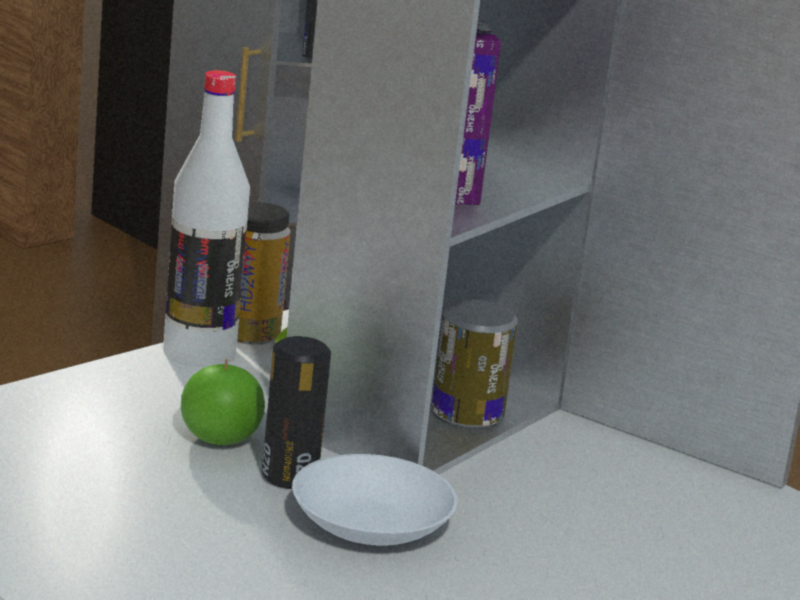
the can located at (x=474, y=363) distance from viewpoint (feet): 6.5
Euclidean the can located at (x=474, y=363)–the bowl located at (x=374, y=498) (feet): 0.6
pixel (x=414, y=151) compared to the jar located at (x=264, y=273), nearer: pixel (x=414, y=151)
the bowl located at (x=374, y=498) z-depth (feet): 6.2
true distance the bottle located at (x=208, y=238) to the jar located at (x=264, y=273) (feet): 0.3
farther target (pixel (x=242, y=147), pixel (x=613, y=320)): pixel (x=242, y=147)
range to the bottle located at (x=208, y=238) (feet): 6.7
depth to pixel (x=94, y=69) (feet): 18.3
